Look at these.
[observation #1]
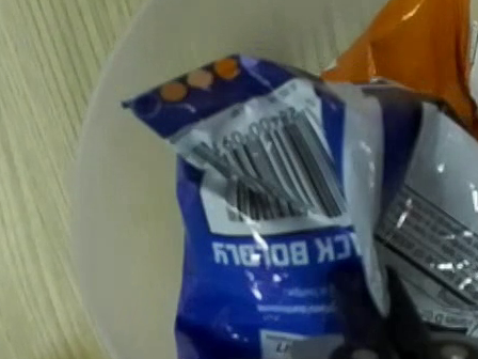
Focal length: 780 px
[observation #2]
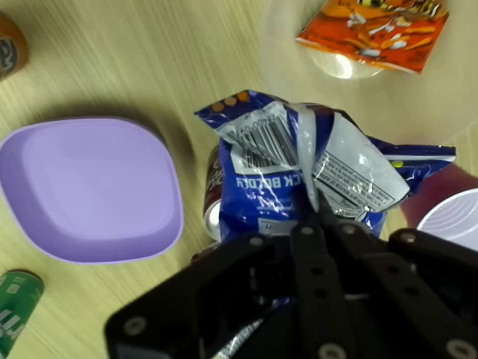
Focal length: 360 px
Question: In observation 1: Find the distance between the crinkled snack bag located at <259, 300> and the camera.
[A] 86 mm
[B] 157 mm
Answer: [B] 157 mm

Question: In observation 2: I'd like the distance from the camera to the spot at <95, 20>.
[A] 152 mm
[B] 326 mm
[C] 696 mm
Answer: [B] 326 mm

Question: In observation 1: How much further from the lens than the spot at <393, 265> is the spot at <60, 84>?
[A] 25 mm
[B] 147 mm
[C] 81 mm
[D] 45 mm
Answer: [B] 147 mm

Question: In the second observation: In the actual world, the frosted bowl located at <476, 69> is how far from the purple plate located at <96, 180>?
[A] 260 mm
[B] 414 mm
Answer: [B] 414 mm

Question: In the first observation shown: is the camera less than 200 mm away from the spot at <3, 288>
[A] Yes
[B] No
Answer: [B] No

